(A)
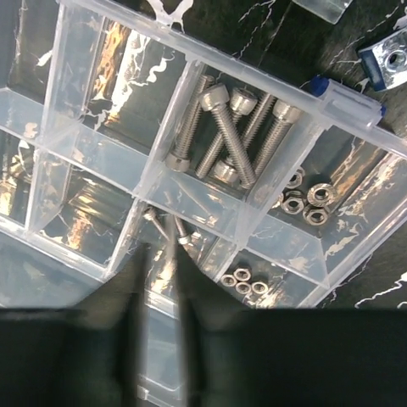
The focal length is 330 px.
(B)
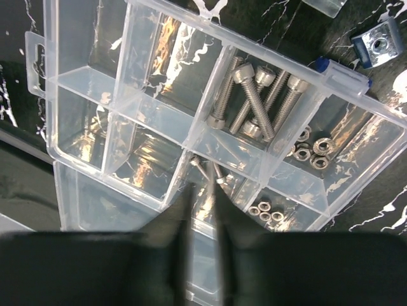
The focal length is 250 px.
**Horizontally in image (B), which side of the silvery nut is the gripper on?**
Left.

